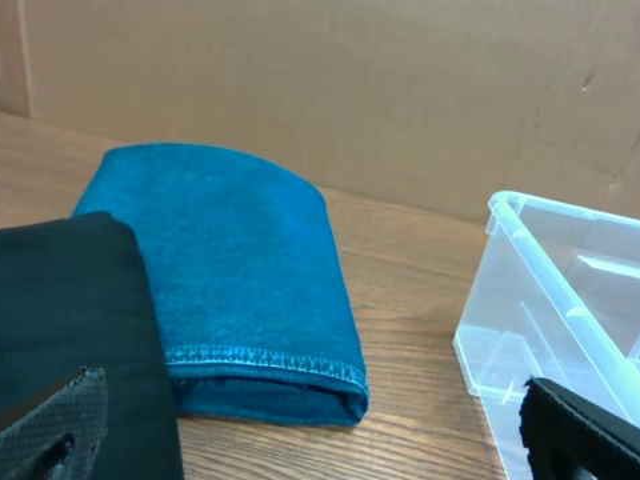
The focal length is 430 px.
- How far do you reckon the point at (164, 390) is from the point at (336, 163)? [centimeters] Just the number.
= 44.6
- Camera distance of the point at (336, 163)? [centimeters] Just the number.
= 60.7
- By how much does the camera's distance to the point at (414, 304) exceed its distance to the point at (164, 390)? [centimeters] Just the number.
= 21.2
- distance from camera to the point at (575, 218)? [centimeters] Just the number.
= 34.9
- How far does the camera sit from the point at (62, 23)? [centimeters] Just the number.
= 53.9
